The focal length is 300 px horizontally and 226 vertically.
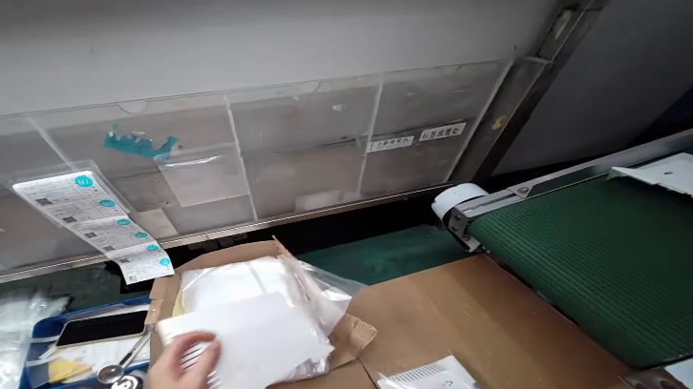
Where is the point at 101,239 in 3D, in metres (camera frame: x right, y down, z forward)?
(-0.414, 0.095, 0.449)

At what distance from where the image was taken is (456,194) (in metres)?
0.583

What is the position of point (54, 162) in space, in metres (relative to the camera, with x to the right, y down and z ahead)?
(-0.370, -0.058, 0.355)

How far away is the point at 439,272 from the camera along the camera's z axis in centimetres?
74.0

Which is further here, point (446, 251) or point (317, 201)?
point (446, 251)

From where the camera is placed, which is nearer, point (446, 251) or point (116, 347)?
point (116, 347)

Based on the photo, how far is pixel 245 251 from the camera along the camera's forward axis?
0.633 metres

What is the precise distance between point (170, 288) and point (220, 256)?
0.443 ft

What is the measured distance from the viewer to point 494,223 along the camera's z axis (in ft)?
1.756

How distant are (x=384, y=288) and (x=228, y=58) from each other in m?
0.614

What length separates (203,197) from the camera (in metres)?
0.494

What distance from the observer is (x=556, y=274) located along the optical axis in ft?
1.446

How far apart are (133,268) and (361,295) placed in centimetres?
49.3

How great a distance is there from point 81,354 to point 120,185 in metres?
0.439

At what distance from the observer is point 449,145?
2.193 feet

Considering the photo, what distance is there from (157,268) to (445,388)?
1.911ft

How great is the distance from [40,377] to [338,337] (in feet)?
1.804

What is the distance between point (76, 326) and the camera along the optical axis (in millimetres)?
480

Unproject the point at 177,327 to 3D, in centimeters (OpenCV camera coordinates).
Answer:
(-18.6, 19.3, 28.1)

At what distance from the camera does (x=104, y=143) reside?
375 mm

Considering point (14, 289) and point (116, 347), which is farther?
point (14, 289)
